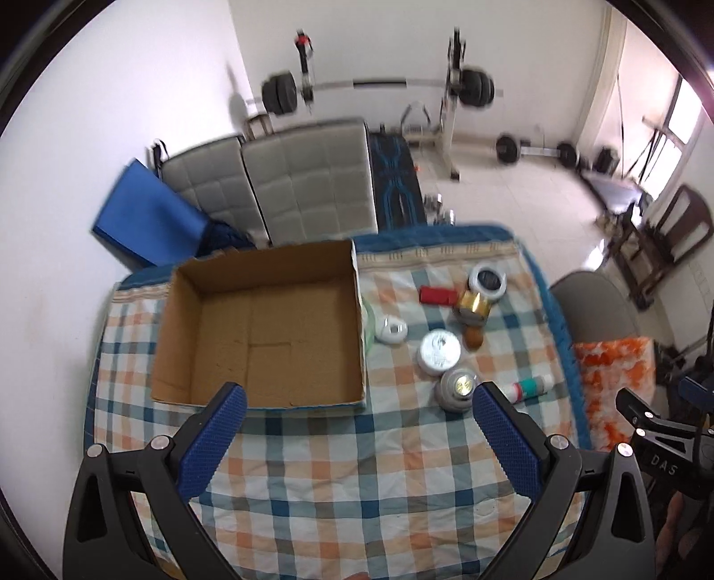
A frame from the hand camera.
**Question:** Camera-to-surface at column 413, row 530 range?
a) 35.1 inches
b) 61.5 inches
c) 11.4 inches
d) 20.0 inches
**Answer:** c

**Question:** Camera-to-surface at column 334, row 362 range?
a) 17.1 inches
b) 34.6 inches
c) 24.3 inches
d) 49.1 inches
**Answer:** a

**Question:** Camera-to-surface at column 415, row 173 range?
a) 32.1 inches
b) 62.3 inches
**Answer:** b

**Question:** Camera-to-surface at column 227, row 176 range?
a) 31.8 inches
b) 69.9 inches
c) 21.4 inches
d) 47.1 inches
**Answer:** a

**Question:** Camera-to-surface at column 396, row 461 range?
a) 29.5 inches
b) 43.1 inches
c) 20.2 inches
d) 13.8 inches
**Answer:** d

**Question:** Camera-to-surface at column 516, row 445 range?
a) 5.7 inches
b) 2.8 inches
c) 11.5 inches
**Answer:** b

